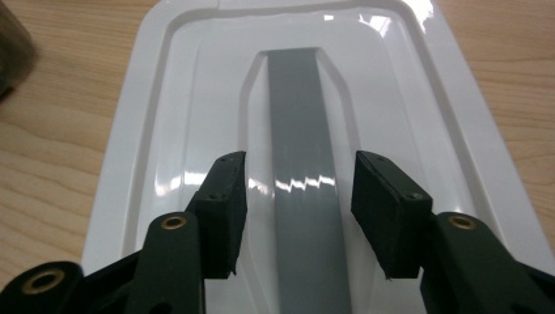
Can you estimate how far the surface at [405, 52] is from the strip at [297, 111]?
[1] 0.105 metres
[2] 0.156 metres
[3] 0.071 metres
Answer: 3
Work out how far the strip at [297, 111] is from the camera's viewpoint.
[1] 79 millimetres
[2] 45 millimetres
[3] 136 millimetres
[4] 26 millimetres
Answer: 3
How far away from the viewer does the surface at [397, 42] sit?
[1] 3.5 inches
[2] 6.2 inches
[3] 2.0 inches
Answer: 2
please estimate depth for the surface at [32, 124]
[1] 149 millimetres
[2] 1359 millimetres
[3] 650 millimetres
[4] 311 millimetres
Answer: 1
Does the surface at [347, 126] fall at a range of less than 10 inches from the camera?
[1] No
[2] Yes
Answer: 2
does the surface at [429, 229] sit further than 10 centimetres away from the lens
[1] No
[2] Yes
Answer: 1
